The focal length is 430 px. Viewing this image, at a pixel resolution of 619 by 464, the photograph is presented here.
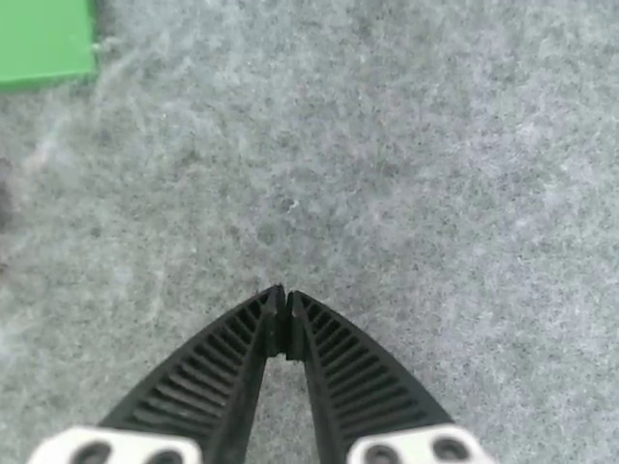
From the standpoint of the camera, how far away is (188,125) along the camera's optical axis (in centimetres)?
13.6

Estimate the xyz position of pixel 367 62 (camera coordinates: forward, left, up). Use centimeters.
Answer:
(14.6, -1.6, 5.7)

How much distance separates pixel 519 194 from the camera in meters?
0.151

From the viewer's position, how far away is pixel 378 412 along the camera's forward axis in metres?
0.082

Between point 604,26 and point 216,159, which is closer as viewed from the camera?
point 216,159

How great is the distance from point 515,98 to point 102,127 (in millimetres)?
136

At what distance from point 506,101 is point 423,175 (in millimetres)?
41

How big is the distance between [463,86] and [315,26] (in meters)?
0.054

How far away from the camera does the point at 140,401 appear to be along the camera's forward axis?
8.2cm

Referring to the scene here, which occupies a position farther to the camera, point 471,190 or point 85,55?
point 471,190

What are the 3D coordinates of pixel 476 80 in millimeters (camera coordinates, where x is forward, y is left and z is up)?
(151, -54, 52)

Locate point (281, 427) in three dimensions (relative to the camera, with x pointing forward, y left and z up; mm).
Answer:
(134, 11, -60)

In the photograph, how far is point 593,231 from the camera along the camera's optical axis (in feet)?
0.507

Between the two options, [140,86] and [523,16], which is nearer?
[140,86]

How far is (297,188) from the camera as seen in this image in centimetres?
14.0

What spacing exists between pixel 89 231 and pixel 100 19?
0.065 meters

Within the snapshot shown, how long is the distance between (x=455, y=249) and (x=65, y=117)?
0.129 m

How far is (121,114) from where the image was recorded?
0.437ft

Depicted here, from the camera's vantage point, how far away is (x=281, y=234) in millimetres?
138

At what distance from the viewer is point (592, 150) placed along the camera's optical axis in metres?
0.156

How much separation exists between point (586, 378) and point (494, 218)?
0.209 feet
